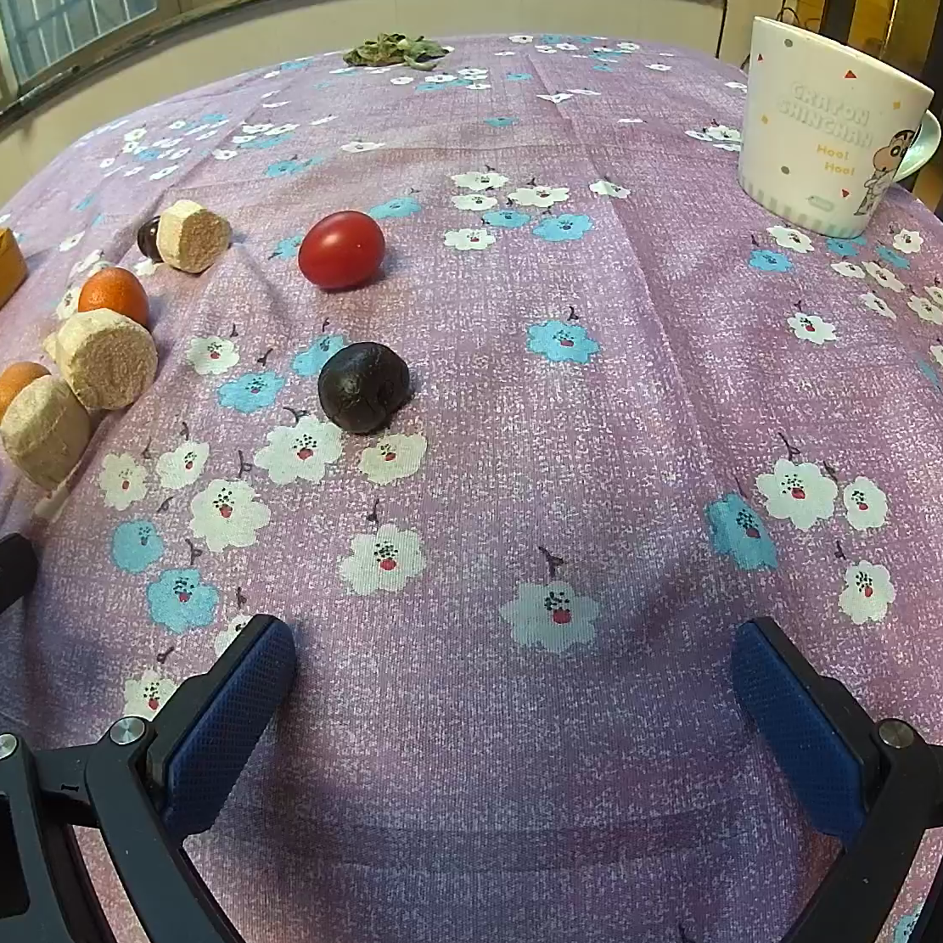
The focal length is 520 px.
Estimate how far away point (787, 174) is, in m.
0.201
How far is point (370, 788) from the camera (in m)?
0.091
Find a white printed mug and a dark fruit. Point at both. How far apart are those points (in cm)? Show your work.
White printed mug: at (835, 123), depth ≈ 16.2 cm
Dark fruit: at (364, 384), depth ≈ 13.3 cm
Gap in the image plane ≈ 22.9 cm
Depth gap = 16.2 − 13.3 = 2.9 cm
Straight-line distance = √(gap in the image plane² + depth gap²) = √(22.9² + 2.9²) = 23.1 cm
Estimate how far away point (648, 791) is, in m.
0.090
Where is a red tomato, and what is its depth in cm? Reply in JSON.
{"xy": [340, 254], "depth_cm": 16.6}
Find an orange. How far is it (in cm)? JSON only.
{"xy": [109, 288], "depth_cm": 14.9}
